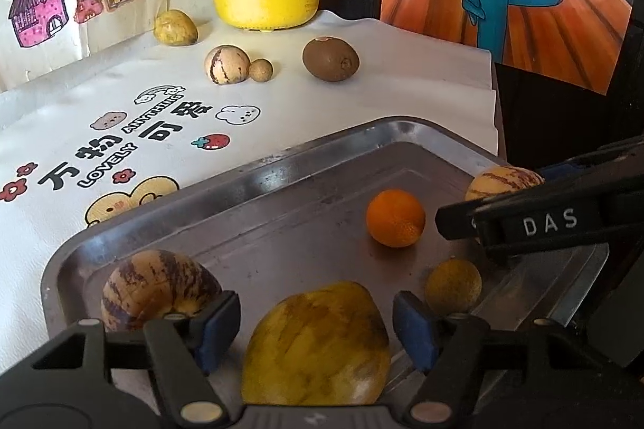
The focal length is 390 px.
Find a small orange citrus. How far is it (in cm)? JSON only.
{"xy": [396, 218], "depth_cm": 21.1}
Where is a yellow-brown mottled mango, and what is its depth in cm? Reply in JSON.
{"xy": [316, 348], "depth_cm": 10.9}
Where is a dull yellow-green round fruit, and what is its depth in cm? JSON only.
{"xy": [453, 287], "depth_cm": 17.5}
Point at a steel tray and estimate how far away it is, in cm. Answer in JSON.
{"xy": [292, 176], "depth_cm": 26.8}
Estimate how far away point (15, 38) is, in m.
0.31
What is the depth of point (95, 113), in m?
0.36
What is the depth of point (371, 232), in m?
0.22
